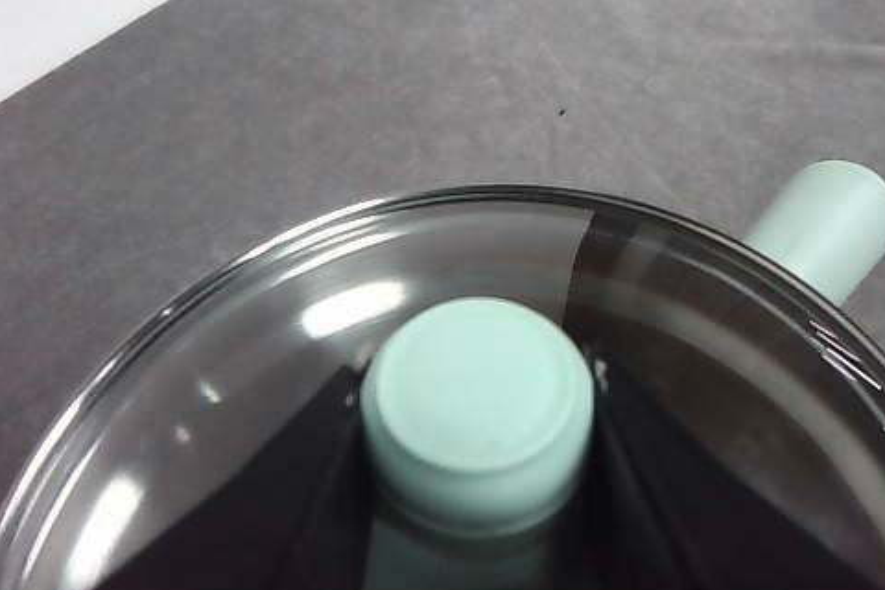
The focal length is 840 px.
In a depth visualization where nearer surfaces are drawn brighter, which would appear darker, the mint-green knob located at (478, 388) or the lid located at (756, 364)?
The lid
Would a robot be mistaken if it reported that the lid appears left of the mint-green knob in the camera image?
Yes
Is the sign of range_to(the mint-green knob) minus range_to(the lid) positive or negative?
Negative
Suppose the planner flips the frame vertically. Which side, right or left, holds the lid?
Right
